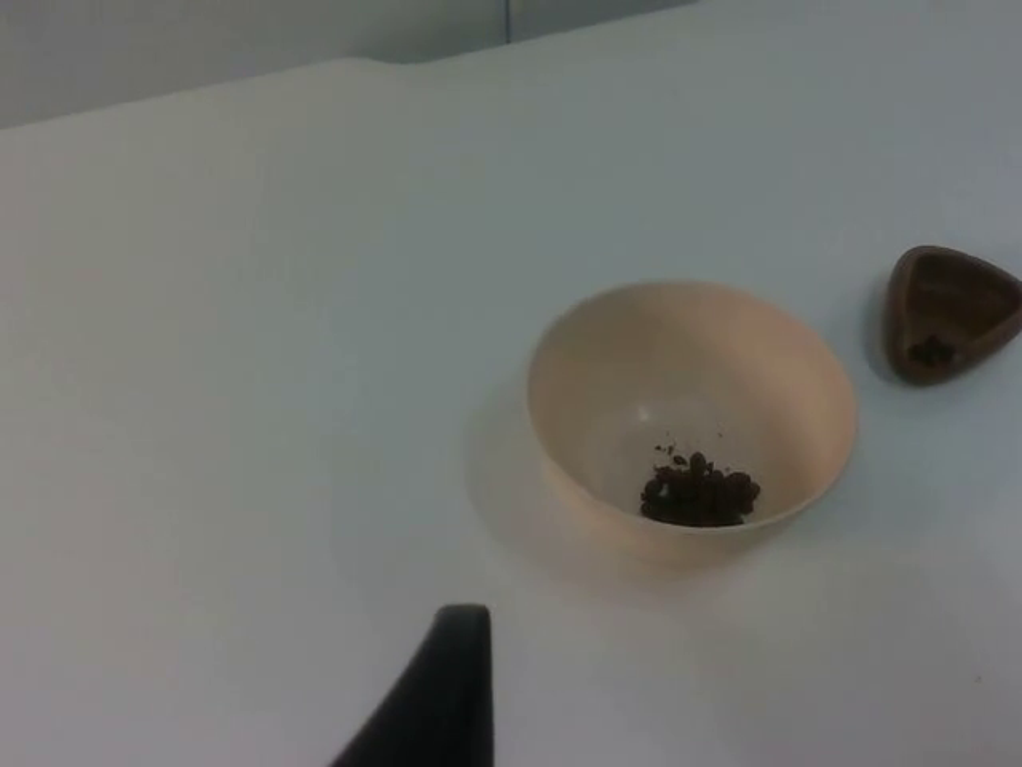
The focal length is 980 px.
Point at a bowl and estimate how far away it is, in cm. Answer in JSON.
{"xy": [650, 368], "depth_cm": 49.7}
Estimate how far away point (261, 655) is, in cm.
42.1
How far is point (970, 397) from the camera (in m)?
0.52
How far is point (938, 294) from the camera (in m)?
0.55
